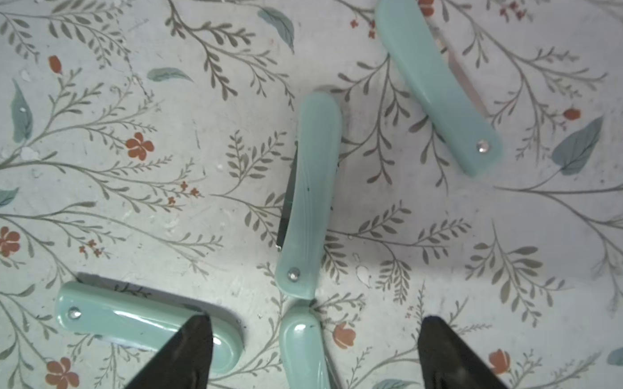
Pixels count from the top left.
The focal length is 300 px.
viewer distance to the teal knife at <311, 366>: 16.5 centimeters.
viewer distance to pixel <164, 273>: 16.8 centimeters.
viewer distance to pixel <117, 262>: 16.8 centimeters.
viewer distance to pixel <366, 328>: 16.6 centimeters.
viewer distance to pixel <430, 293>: 16.3 centimeters.
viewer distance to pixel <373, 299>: 16.5 centimeters.
